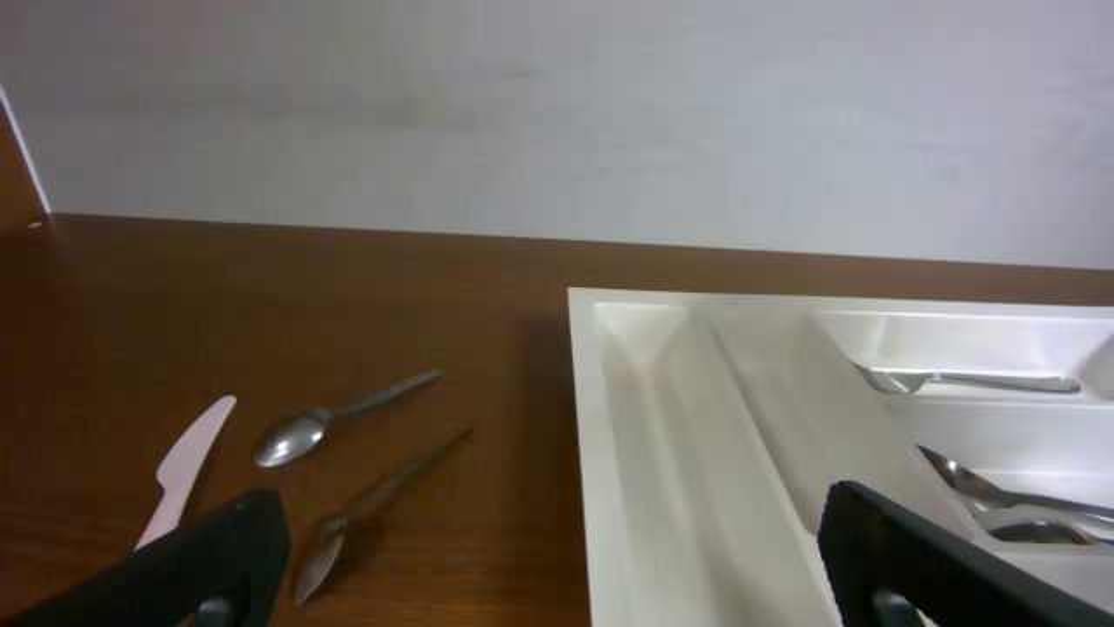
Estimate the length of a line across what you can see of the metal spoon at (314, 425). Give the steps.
True size ~ 10.9 cm
Edges: (252, 457), (414, 376)
Size in pixels = sqrt((414 - 252)**2 + (457 - 376)**2) = 181 px
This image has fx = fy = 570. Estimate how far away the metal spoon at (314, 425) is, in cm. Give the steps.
Depth = focal length * true size / size in pixels = 570 * 10.9 / 181 = 34.3 cm
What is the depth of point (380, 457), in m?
0.333
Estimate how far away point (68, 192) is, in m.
0.596
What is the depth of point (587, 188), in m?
0.590
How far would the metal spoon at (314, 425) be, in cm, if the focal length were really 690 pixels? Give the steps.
Depth = focal length * true size / size in pixels = 690 * 10.9 / 181 = 41.6 cm
